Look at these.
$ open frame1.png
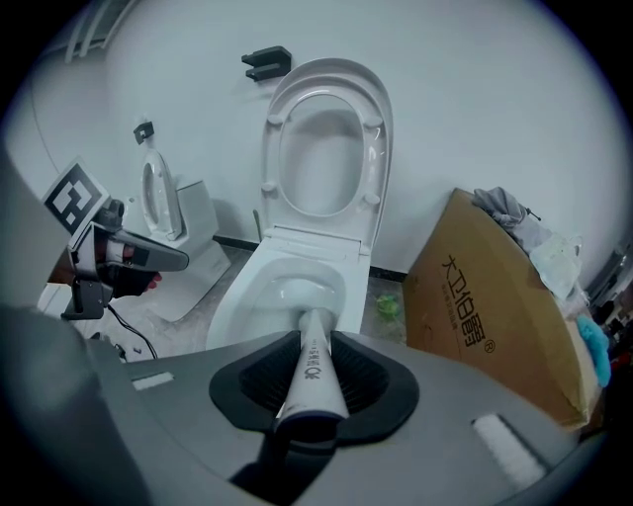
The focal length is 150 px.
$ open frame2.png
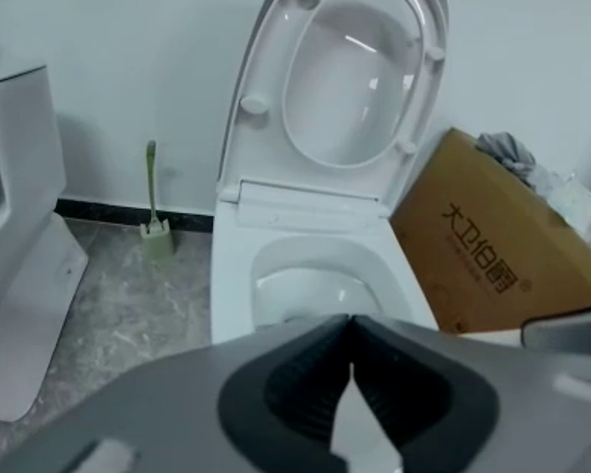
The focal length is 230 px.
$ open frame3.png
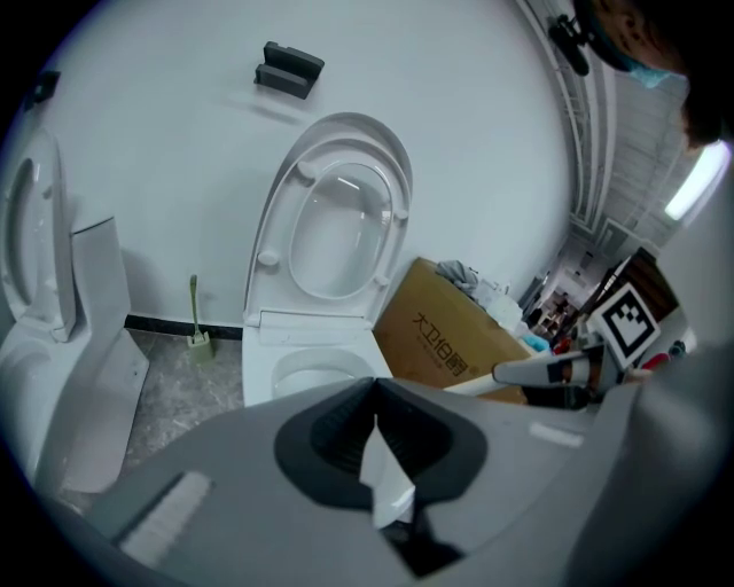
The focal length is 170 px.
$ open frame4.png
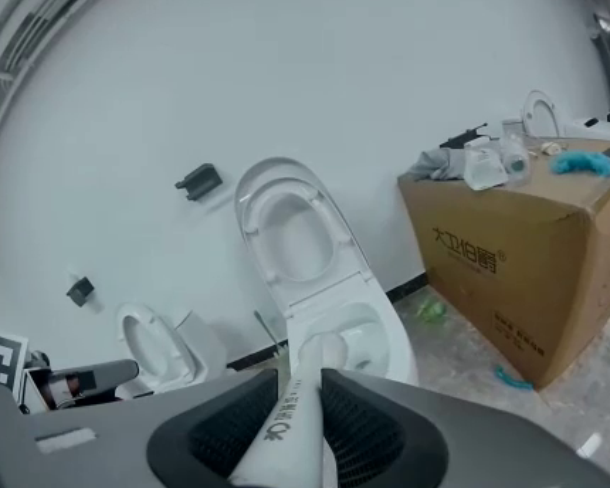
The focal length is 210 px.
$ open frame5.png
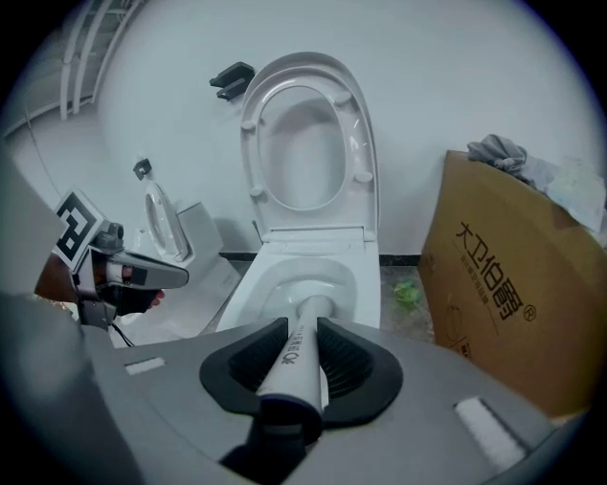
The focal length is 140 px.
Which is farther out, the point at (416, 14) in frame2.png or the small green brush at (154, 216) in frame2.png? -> the small green brush at (154, 216) in frame2.png
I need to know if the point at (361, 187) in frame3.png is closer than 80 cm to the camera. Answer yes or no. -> yes
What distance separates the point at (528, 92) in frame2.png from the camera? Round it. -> 51 cm
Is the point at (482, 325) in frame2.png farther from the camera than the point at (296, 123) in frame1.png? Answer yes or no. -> yes
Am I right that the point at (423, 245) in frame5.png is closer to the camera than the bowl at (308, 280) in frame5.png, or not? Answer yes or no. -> no
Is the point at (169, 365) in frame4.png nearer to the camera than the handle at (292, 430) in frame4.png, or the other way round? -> the handle at (292, 430) in frame4.png
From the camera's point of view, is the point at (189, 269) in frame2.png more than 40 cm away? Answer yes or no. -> yes
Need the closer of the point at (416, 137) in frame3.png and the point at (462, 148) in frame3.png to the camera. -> the point at (416, 137) in frame3.png
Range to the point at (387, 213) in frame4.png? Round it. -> 103 cm
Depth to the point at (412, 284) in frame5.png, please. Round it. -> 62 cm
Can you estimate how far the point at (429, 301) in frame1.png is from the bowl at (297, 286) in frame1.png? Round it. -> 56 cm
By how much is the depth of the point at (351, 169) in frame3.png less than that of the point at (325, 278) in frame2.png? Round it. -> 17 cm
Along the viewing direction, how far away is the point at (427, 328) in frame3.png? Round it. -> 77 cm
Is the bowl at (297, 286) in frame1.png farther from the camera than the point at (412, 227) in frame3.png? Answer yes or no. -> no
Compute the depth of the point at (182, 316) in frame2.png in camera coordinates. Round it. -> 68 cm
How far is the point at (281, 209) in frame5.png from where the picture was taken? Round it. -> 44 cm
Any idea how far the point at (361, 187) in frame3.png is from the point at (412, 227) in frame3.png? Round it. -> 42 cm
